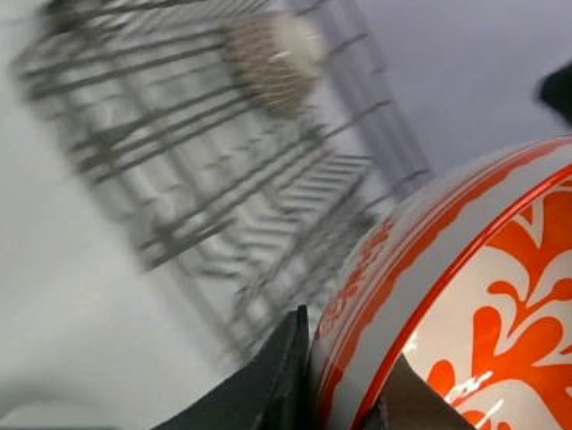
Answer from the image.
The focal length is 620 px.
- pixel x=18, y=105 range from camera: 44 cm
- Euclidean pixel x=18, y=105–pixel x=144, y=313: 16 cm
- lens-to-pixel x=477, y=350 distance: 16 cm
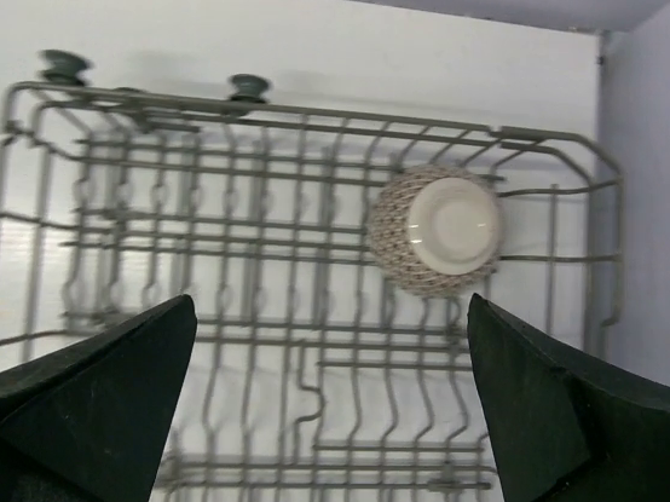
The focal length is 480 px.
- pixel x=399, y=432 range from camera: 41 cm
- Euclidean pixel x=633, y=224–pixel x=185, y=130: 40 cm
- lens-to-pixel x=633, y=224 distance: 42 cm
